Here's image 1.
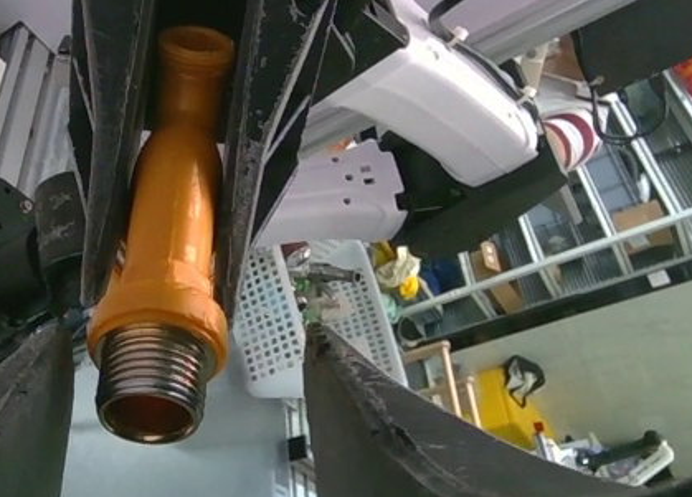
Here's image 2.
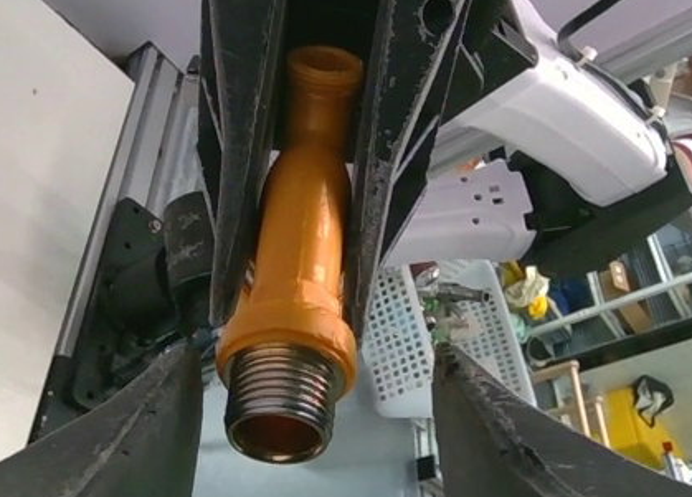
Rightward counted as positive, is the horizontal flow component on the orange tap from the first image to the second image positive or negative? positive
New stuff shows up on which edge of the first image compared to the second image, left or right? right
